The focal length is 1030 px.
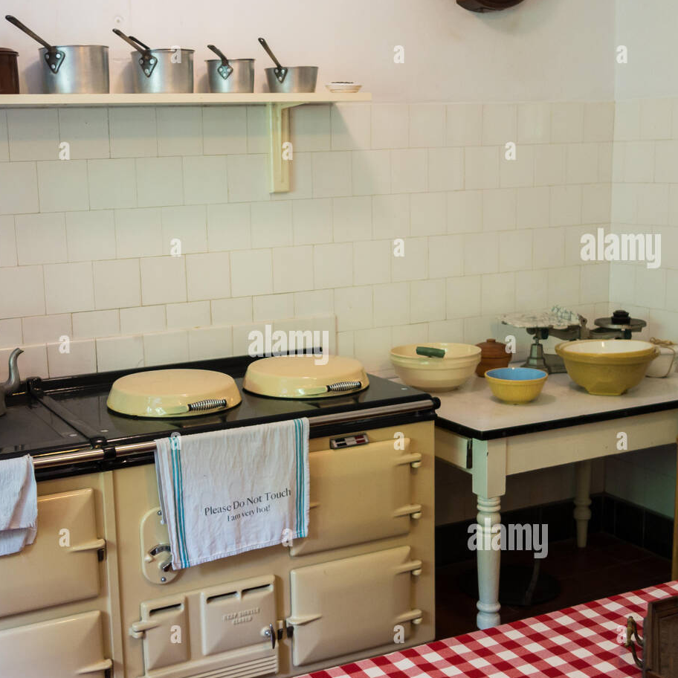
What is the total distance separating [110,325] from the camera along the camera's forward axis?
3163mm

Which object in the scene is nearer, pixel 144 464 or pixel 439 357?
pixel 144 464

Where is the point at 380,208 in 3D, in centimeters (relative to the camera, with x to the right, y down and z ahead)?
(14, -45, 359)

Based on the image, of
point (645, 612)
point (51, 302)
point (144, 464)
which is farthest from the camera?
point (51, 302)

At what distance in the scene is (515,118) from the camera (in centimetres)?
384

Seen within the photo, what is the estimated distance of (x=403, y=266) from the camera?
3.67 meters

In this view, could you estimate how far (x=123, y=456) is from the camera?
252 cm

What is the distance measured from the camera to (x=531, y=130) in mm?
3890

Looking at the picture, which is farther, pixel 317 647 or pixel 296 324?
pixel 296 324

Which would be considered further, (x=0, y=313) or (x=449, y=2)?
(x=449, y=2)

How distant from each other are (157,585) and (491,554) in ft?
3.34

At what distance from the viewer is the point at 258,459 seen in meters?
2.66

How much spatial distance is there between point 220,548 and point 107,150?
1260 millimetres

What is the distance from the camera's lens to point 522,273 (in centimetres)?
394

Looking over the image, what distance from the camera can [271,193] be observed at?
11.1 ft

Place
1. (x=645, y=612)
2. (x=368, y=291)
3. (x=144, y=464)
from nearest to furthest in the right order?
1. (x=645, y=612)
2. (x=144, y=464)
3. (x=368, y=291)

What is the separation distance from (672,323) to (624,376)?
68 cm

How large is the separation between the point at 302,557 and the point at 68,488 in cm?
71

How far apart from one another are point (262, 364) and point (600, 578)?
1.63 metres

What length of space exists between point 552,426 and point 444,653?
167 centimetres

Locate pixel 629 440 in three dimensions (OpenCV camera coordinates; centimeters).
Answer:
(93, 33, 334)

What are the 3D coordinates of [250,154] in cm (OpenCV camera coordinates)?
(-29, -59, 333)

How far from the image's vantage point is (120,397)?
279cm
